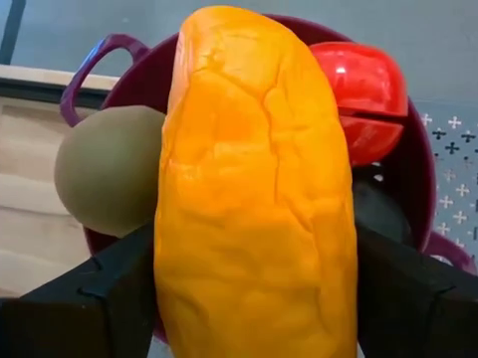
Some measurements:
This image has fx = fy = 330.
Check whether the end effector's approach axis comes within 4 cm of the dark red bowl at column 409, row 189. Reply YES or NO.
NO
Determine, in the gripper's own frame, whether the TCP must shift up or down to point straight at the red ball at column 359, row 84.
up
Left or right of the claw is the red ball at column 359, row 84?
right
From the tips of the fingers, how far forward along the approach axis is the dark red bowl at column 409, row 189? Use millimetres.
27 mm
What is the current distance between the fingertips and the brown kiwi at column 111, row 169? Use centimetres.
5.3 cm
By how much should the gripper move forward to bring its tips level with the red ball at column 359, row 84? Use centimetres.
2.5 cm
